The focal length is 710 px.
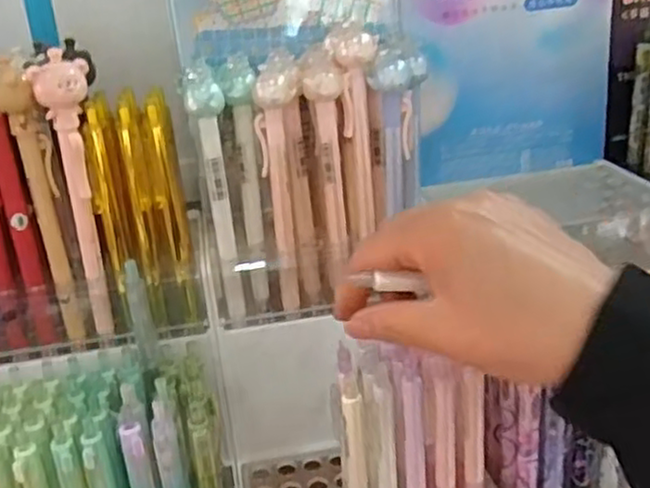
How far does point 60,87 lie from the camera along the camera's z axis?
340mm

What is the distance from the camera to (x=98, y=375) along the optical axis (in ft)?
1.242

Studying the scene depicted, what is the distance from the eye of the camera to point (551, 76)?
474mm

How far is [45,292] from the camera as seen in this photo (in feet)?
1.260

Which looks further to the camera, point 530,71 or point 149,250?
point 530,71

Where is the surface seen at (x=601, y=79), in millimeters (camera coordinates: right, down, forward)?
(183, -109, 480)

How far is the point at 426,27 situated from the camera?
0.447m

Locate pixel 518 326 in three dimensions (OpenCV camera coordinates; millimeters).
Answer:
(70, 30, 260)

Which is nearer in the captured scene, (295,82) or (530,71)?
(295,82)

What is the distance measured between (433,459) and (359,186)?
0.152 meters

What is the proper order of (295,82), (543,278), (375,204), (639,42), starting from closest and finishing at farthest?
(543,278) → (295,82) → (375,204) → (639,42)

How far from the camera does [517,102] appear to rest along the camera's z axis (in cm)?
47.5

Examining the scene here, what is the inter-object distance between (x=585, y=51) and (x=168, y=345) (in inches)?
12.78

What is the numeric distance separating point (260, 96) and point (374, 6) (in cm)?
12.0

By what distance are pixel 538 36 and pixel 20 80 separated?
0.313 meters

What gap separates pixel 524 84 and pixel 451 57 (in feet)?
0.178

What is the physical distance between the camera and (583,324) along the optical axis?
0.255 meters

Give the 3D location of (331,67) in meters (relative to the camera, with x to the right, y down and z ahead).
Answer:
(0.003, -0.093, 0.376)

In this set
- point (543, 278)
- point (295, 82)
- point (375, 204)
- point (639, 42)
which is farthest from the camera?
point (639, 42)

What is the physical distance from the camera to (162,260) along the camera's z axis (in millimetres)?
393

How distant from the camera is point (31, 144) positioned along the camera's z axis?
35.8 cm

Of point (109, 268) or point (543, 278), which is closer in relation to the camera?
point (543, 278)

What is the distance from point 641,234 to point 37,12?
16.26 inches
